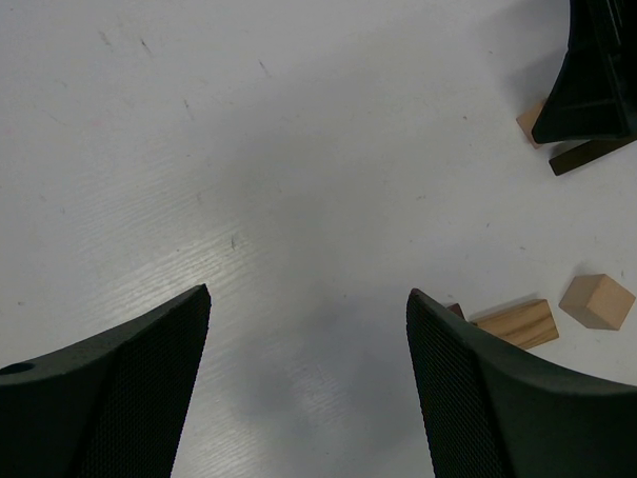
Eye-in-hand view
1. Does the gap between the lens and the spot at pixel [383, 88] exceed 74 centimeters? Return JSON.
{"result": false}
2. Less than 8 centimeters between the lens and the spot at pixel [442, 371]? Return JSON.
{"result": false}
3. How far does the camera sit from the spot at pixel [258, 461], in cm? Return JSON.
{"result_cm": 27.1}
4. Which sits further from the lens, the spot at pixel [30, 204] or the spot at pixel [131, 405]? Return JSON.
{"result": "spot at pixel [30, 204]"}
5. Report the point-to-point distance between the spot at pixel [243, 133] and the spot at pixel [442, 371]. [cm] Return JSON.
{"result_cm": 24.4}
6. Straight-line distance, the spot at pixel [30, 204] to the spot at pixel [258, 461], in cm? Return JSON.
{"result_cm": 23.1}
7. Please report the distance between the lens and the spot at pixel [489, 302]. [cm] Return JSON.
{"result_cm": 30.8}
